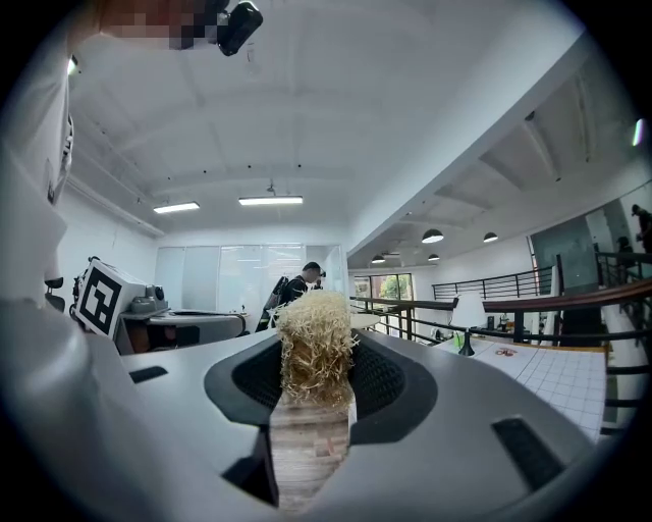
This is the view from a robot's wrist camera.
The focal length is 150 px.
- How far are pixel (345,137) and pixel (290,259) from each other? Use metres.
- Estimated: 2.887 m.
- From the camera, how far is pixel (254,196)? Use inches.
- 139.5 in, roughly.
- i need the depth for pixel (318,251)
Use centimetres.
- The camera is 404.1 cm from pixel (318,251).
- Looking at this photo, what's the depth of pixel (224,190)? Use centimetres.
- That's 318.3 cm.
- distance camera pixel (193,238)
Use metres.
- Close to 3.427 m.
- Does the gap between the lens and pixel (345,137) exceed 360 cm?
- no
